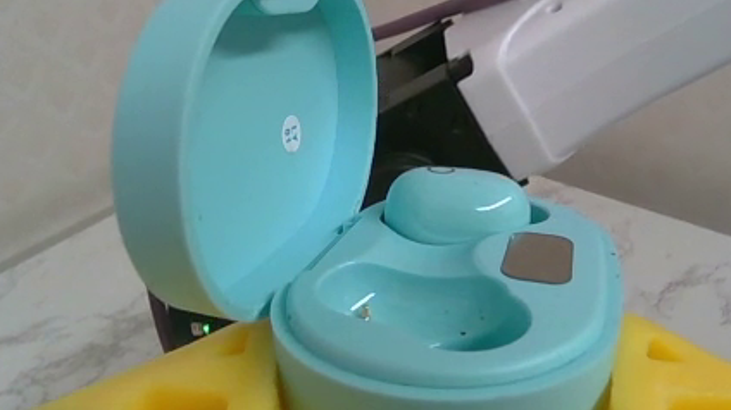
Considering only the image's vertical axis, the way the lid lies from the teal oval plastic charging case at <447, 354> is up.
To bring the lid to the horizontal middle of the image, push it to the right.
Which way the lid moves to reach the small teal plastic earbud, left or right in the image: right.
